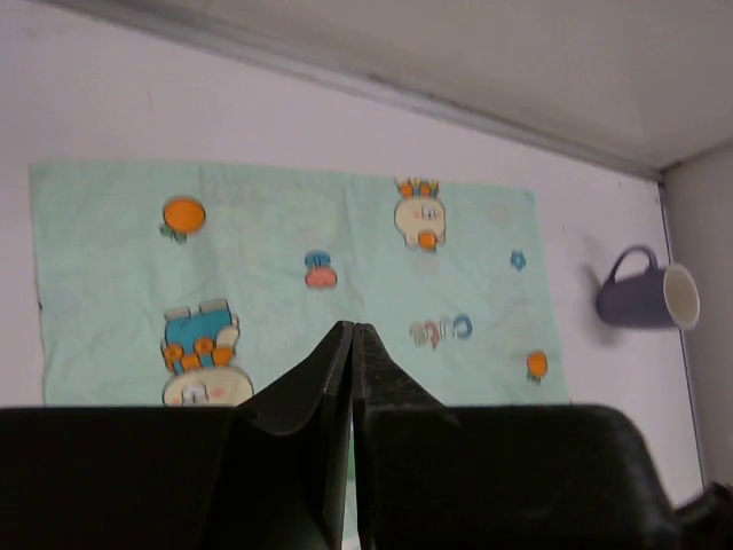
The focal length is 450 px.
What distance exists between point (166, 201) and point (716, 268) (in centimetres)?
84.7

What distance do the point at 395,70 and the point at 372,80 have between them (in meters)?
0.031

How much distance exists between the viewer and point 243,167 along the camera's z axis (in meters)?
0.428

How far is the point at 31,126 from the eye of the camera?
35.1 cm

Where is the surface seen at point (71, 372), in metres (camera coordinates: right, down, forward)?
(-0.225, 0.069, 0.334)

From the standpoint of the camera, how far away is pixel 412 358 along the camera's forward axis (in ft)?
1.563

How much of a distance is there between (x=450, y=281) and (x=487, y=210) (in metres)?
0.118

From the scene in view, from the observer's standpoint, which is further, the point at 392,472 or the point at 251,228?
the point at 251,228

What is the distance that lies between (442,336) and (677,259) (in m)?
0.572

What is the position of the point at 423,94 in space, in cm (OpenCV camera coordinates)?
(6.7, -23.4, 55.9)

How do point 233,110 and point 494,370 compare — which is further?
point 494,370

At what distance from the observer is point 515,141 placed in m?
0.628

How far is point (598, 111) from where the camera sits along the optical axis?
62.6cm

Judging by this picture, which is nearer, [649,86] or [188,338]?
[188,338]

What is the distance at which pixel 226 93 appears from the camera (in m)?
0.434

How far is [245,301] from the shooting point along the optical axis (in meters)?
0.405

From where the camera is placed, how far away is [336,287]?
0.449m

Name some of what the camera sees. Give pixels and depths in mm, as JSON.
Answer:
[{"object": "mug", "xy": [647, 293], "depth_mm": 572}, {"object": "placemat", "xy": [286, 265], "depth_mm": 430}]
